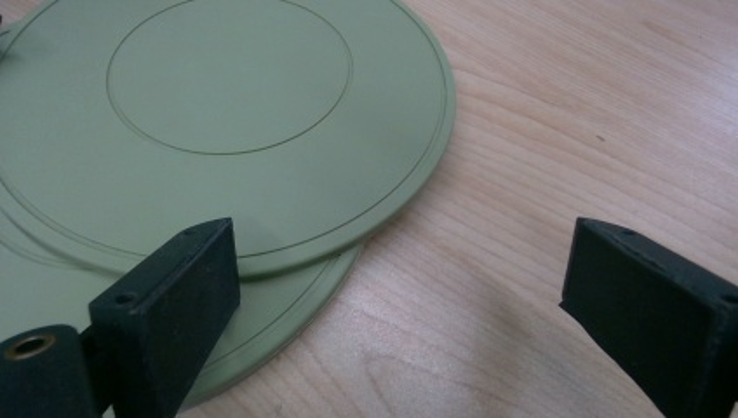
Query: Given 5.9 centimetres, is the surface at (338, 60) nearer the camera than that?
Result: No.
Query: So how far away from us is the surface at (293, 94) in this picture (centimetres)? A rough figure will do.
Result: 12 centimetres.
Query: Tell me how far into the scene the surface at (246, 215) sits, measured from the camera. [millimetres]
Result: 97 millimetres.
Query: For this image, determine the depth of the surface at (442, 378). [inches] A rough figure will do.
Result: 4 inches.
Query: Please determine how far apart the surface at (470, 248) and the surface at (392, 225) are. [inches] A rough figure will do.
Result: 1 inch.
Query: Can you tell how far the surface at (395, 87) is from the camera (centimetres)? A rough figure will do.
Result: 14 centimetres.
